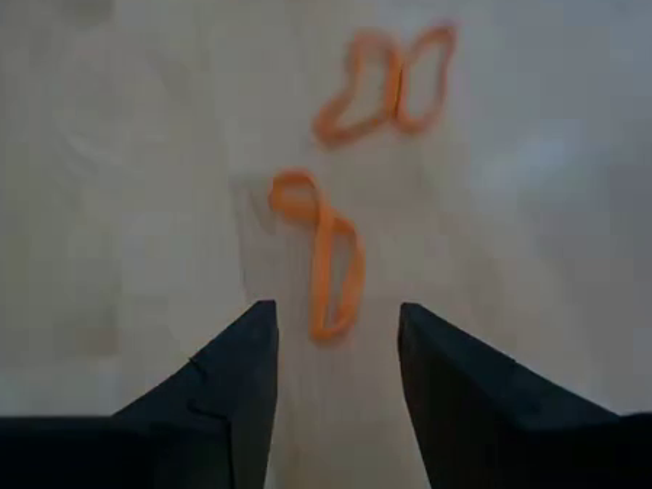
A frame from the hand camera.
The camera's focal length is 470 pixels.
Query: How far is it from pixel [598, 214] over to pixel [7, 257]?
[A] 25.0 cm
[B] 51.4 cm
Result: A
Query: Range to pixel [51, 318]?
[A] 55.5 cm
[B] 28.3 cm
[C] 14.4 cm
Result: C
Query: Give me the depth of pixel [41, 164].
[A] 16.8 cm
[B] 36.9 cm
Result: A
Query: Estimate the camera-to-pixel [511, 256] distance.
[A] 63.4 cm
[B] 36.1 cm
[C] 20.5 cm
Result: C
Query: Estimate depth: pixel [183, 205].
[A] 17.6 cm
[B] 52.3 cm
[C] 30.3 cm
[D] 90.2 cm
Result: A
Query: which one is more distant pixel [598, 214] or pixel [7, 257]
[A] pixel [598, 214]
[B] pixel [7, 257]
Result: A
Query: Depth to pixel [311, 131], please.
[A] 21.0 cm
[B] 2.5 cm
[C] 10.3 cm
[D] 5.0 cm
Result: A
